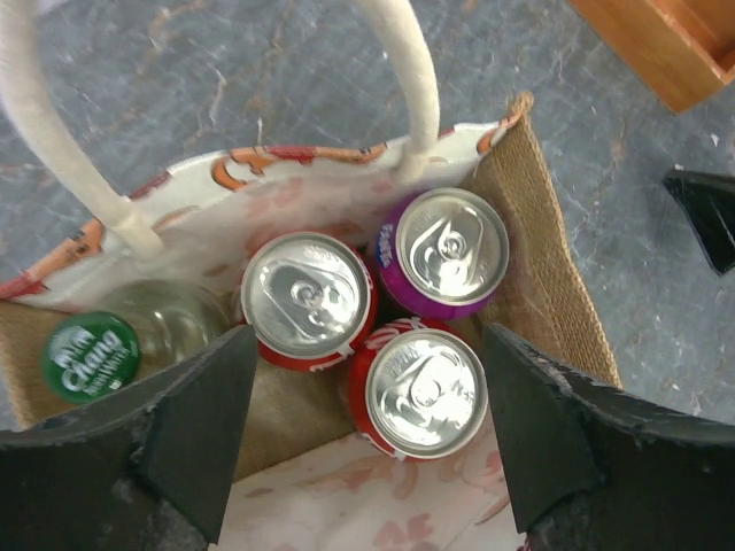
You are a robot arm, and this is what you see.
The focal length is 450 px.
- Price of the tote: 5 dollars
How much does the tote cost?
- The tote costs 5 dollars.
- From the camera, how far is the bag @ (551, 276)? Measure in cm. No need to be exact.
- Approximately 19 centimetres
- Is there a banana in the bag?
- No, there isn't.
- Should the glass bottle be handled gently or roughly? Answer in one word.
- Gently
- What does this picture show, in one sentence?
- A gripper is held over an open fabric bag with drink cans and a bottle inside, resting on a grey marbled surface.
